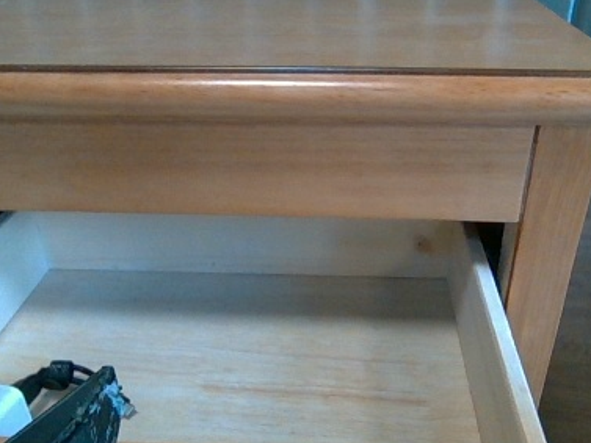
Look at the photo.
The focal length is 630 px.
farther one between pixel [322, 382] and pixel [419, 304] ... Pixel [419, 304]
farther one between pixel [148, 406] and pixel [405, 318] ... Pixel [405, 318]
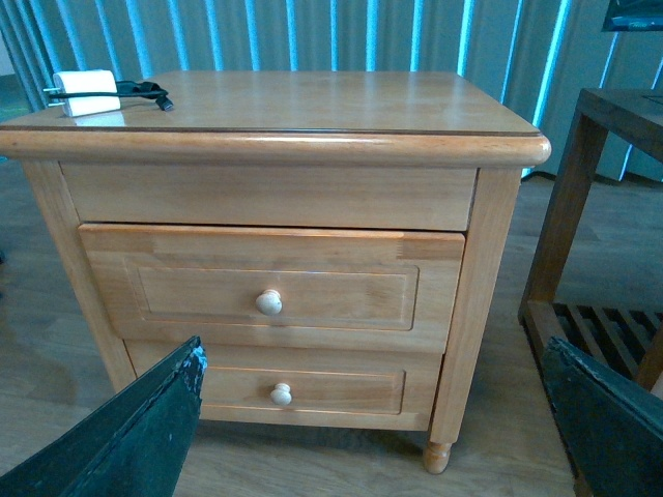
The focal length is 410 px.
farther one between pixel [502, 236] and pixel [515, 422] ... Pixel [515, 422]
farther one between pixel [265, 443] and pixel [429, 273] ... Pixel [265, 443]
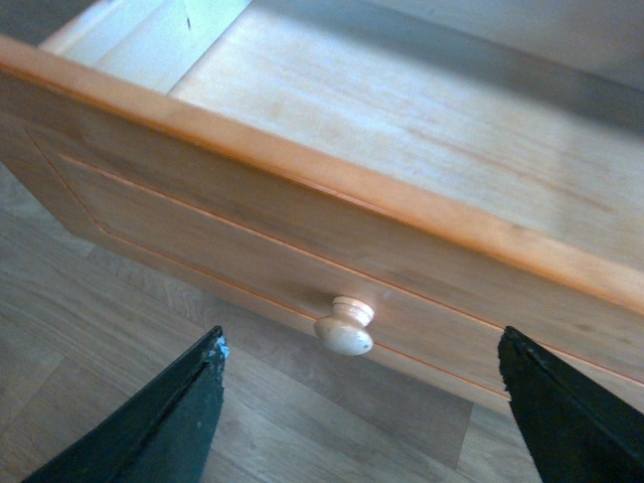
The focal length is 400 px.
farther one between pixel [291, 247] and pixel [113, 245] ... Pixel [113, 245]
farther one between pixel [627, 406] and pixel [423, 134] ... Pixel [423, 134]
